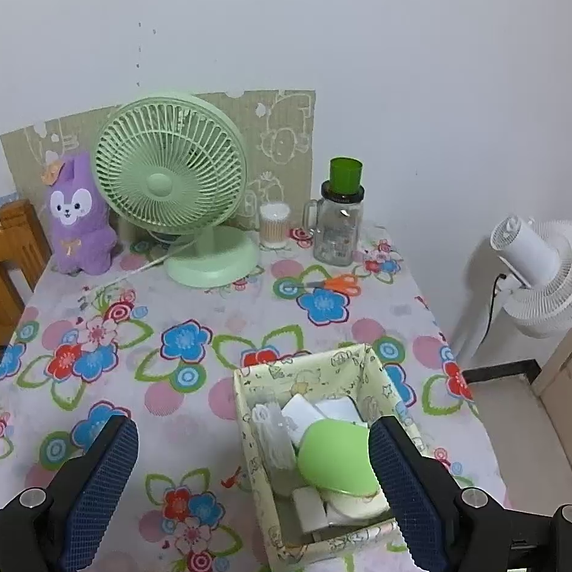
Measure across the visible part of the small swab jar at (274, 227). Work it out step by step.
True size ≈ 8.8 cm
Endpoints: (274, 201), (274, 248)
Apparent size = 248 - 201 = 47 px
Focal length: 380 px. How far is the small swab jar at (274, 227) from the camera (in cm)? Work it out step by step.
Depth = focal length × true size / apparent size = 380 × 8.8 / 47 = 71.1 cm
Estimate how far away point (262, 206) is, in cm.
66.7
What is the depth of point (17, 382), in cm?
49.2
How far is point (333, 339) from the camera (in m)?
0.533
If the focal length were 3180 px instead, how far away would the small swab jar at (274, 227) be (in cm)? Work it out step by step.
Depth = focal length × true size / apparent size = 3180 × 8.8 / 47 = 595.4 cm
